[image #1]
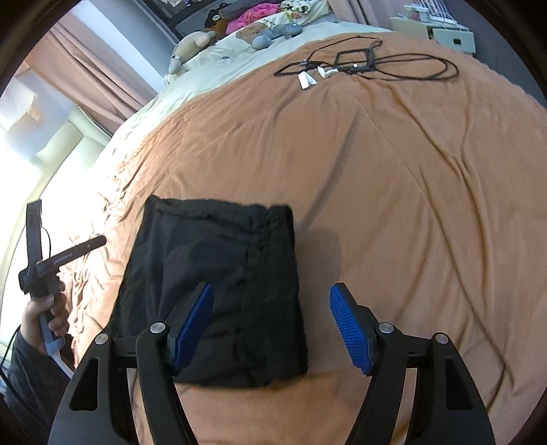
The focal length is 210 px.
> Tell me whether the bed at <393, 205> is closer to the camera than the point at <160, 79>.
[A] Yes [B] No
[A]
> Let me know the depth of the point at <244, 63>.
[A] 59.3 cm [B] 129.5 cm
[A]
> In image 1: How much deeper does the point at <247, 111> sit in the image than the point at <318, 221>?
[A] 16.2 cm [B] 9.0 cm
[A]
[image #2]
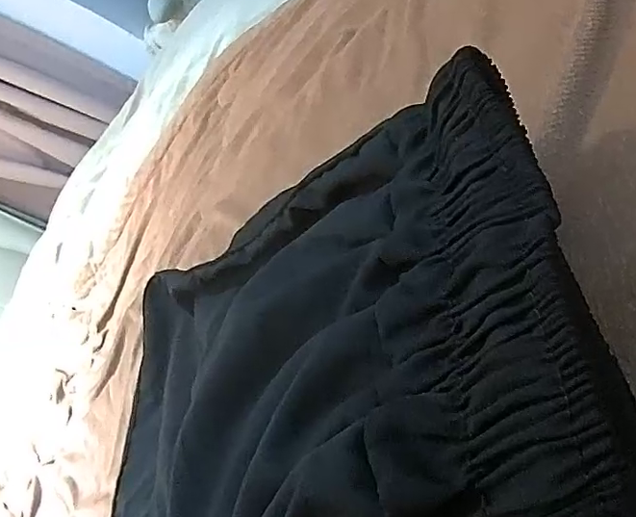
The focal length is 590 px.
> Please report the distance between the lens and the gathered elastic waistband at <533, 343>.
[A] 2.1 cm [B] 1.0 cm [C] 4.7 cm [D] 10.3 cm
[D]
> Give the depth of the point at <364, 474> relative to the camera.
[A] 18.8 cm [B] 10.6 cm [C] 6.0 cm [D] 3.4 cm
[B]
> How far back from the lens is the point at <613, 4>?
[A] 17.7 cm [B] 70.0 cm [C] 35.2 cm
[A]
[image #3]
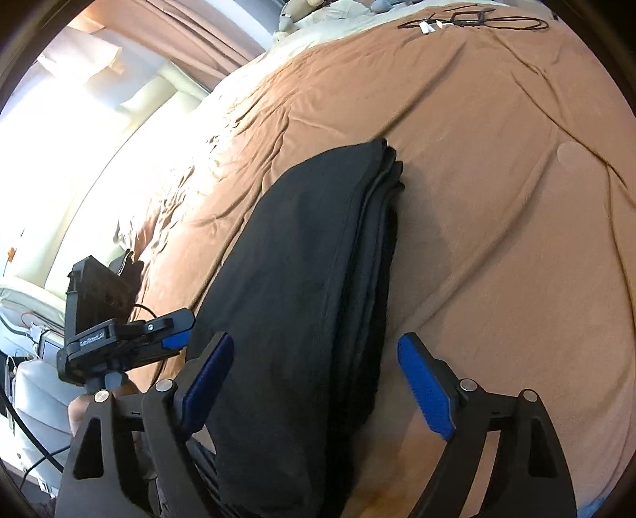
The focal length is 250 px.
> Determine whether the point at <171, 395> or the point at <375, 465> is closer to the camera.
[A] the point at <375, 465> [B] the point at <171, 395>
[B]
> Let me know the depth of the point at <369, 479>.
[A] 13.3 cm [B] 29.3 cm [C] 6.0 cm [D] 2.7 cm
[A]
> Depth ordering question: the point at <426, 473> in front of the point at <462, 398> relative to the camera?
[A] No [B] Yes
[A]
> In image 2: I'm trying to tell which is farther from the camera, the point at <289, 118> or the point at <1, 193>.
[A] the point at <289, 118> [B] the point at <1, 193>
[B]
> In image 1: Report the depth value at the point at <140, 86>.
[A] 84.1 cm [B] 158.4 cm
[A]
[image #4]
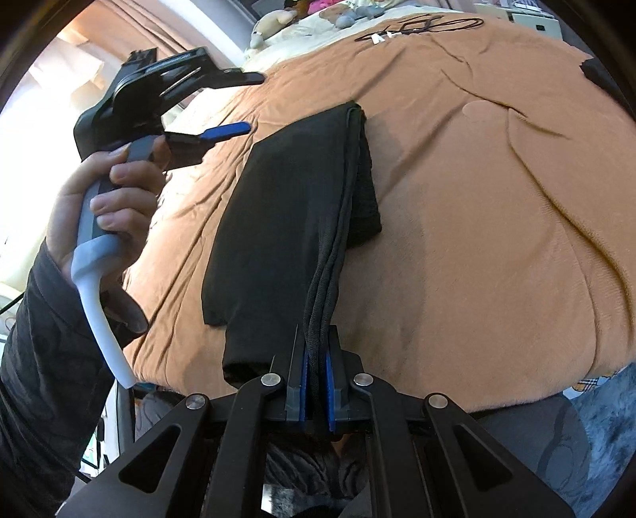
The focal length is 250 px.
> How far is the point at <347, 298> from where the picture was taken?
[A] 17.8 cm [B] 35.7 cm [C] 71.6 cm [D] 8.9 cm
[A]
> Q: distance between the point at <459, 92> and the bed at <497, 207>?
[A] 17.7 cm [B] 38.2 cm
[A]
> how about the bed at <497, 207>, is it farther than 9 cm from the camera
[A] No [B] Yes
[B]
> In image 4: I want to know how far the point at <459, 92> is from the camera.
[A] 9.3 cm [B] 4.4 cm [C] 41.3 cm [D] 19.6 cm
[D]
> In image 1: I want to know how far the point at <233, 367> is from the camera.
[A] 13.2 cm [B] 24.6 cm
[A]
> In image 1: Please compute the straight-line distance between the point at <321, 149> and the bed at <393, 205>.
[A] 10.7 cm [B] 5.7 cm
[A]
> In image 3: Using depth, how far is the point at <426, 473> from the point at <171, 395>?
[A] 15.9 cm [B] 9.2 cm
[A]
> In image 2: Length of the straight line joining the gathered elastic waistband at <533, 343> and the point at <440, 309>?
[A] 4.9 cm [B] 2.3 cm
[B]
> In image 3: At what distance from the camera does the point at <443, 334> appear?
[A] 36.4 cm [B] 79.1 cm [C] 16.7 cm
[C]
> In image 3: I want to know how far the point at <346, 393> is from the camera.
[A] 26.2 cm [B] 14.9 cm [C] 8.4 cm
[B]
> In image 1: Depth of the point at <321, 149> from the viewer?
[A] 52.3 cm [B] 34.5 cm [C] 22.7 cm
[C]
